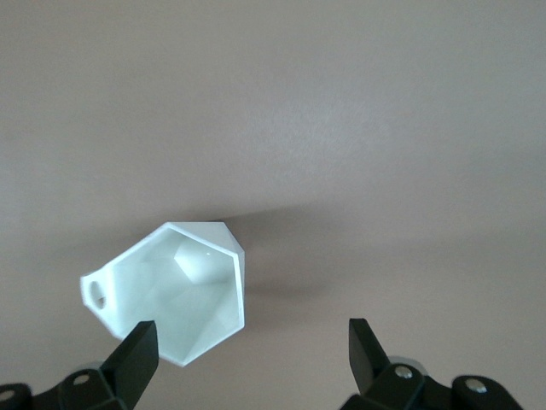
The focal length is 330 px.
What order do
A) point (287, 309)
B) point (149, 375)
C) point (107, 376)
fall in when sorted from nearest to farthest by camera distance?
point (107, 376) < point (149, 375) < point (287, 309)

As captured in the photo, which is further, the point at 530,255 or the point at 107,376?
the point at 530,255

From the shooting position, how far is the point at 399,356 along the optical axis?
0.979ft

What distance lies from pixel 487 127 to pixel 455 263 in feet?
0.399

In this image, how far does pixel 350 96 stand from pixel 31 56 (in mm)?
269

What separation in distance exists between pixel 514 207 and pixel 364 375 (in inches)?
9.87

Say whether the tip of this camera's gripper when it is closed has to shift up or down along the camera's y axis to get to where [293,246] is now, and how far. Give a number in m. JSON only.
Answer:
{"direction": "up", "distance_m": 0.024}

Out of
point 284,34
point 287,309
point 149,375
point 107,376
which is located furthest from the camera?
point 287,309

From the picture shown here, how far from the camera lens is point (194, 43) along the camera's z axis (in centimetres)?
27.3

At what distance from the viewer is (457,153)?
284 mm

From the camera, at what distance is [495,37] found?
0.273 m

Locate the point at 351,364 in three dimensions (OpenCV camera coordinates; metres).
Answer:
(0.034, 0.070, 0.146)

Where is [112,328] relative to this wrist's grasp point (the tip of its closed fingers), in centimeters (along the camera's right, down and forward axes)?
(-9.1, 1.7, 4.1)

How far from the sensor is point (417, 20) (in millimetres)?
271

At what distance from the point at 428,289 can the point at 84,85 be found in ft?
1.147

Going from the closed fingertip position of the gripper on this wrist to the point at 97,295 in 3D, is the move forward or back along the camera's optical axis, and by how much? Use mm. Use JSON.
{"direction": "forward", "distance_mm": 57}

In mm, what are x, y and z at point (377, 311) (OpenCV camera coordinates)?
(93, 95, 299)

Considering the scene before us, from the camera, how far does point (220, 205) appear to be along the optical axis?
288 mm

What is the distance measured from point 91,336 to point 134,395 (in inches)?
8.37

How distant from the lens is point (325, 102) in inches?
11.00

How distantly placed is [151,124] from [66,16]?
0.109 metres

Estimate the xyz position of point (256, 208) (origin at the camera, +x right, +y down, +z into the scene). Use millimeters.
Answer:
(-16, 2, 289)

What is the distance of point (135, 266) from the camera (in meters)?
0.241

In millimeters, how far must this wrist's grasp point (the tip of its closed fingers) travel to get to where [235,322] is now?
54

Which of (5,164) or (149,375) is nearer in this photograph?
(149,375)

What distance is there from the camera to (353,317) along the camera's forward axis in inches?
11.79

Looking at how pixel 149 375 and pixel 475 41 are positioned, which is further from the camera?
pixel 475 41
